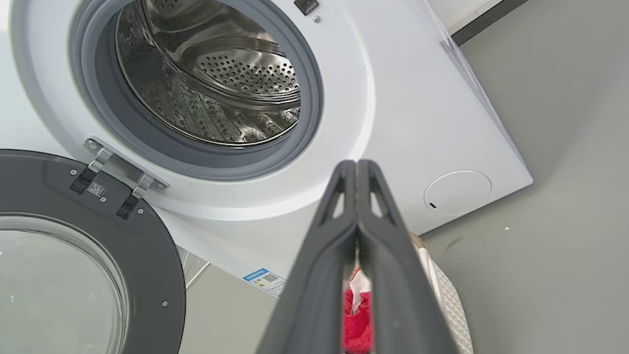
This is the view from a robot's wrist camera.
Which one is farther, camera-wise: the spot at pixel (x=573, y=189) or the spot at pixel (x=210, y=258)?
It would be the spot at pixel (x=210, y=258).
Is the spot at pixel (x=206, y=270) more distant from the camera than 27 inches? (Y/N)
Y
What's the depth to the spot at pixel (x=126, y=212) in inches?
23.9 inches.
